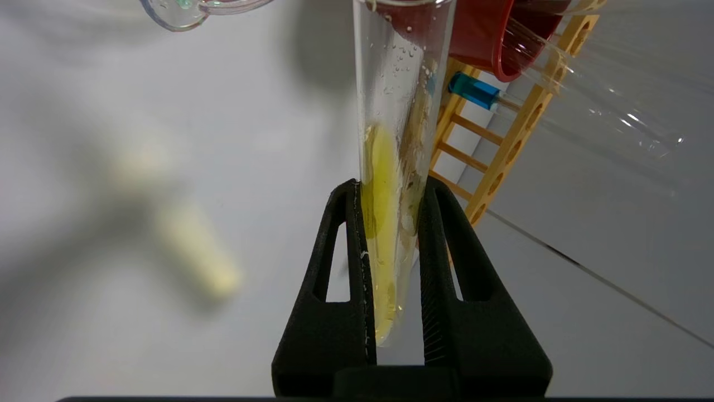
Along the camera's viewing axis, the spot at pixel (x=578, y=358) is 46.3 centimeters out.
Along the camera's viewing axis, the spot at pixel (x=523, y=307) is 49.6 centimeters out.
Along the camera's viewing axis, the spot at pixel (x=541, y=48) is 18.1 centimeters out.
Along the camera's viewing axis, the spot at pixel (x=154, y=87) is 14.2 centimeters out.
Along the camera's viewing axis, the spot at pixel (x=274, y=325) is 33.3 centimeters out.
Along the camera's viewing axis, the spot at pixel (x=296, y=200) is 25.5 centimeters out.
